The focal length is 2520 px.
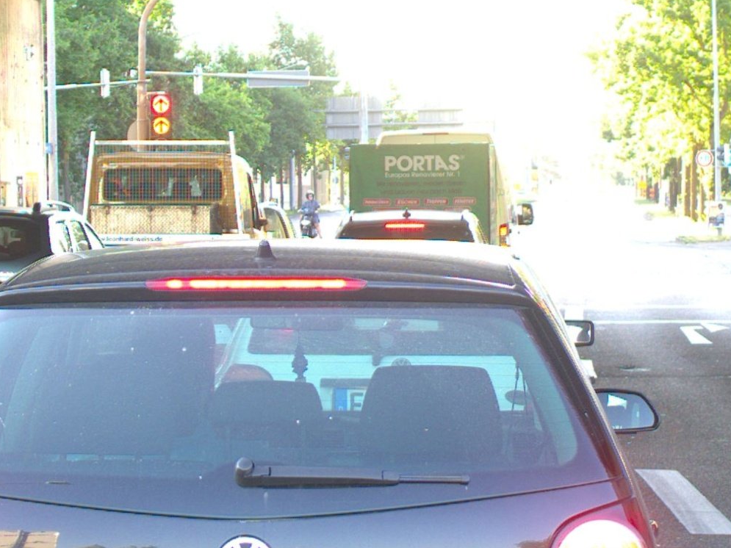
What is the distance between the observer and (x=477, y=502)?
444cm

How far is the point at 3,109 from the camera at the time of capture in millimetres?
33842

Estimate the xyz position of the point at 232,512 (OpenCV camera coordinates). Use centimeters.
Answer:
(-23, 41, 432)

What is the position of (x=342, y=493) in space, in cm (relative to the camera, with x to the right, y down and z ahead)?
(-4, 38, 443)

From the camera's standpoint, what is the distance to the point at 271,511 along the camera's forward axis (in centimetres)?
432

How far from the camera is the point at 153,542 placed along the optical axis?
440 cm

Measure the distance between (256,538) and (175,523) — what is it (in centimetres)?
15

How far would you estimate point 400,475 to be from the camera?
4492 mm

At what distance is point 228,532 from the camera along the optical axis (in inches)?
173

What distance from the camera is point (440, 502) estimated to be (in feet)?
14.4

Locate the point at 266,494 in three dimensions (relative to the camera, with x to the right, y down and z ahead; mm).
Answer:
(-174, 384, 4419)

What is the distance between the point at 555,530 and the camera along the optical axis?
4.39 m

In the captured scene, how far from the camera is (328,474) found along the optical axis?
437 centimetres
